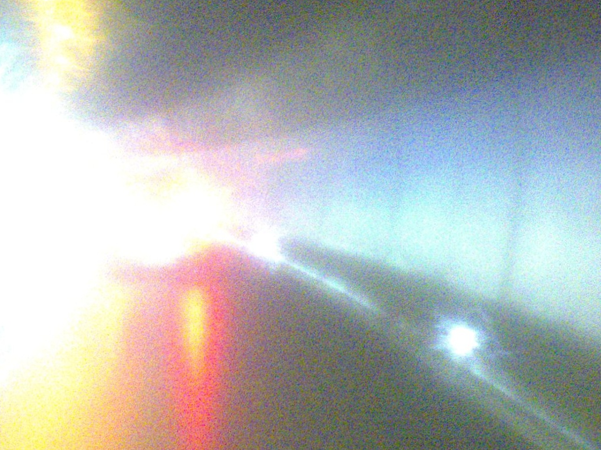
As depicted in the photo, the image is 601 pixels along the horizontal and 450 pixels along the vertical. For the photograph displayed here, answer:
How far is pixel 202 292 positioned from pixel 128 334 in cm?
132

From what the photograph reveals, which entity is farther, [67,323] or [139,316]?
[139,316]

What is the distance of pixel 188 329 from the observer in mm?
30730

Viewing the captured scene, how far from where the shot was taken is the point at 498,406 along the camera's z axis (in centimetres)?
1350

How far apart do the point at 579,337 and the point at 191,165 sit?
46.4 ft

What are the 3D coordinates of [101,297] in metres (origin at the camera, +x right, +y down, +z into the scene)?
(-3.07, 1.12, 30.78)

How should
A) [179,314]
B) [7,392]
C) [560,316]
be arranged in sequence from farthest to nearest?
[179,314], [560,316], [7,392]

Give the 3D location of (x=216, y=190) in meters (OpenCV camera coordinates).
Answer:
(-1.30, -0.52, 30.75)

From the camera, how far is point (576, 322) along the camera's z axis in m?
18.2

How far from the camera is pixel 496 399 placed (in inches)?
542

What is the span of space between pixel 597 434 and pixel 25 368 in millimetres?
6004

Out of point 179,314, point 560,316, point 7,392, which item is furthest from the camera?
point 179,314

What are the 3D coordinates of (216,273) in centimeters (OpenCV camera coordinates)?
(-130, 75, 3087)

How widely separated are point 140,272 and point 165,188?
1364mm

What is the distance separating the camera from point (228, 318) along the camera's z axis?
3058cm

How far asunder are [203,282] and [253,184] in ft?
5.52

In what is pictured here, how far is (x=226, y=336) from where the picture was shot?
30.8m

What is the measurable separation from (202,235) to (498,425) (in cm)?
1824

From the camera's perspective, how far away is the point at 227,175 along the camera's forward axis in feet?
101

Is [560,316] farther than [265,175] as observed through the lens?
No

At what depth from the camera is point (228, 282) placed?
30.7m

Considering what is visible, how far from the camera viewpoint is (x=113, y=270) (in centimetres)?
3065

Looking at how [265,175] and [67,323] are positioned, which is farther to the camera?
[265,175]
